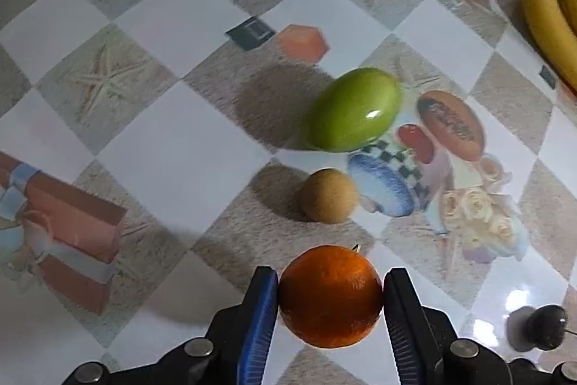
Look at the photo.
What's the grasp width for the green fruit at column 354, row 110?
3.4 centimetres
From the camera, how far is the green fruit at column 354, row 110?
16.8 centimetres
Work out how far the small tan fruit at column 330, row 195 is from the camera's viewpoint.
16.2 centimetres
